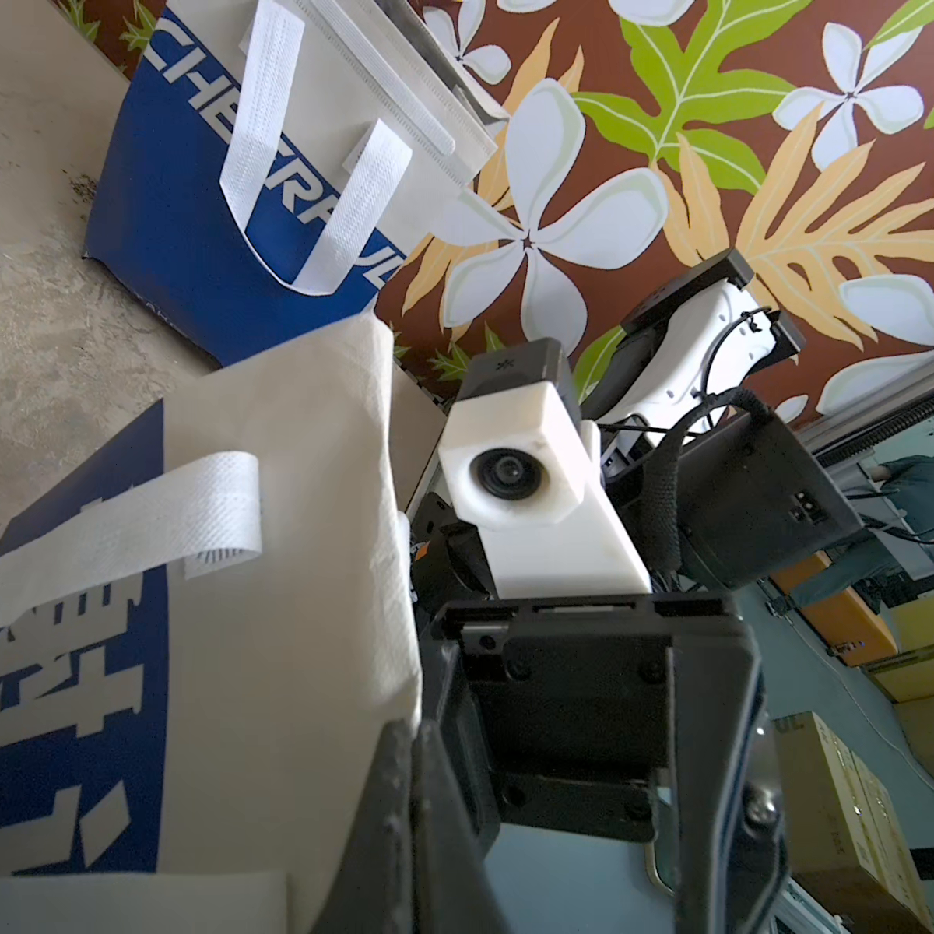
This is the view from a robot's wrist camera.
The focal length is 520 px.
The white handle strap at (349,231) sits 289 mm from the gripper's fingertips.
The straight-line distance between the gripper tips and the bag at (225,231) is 344 mm.
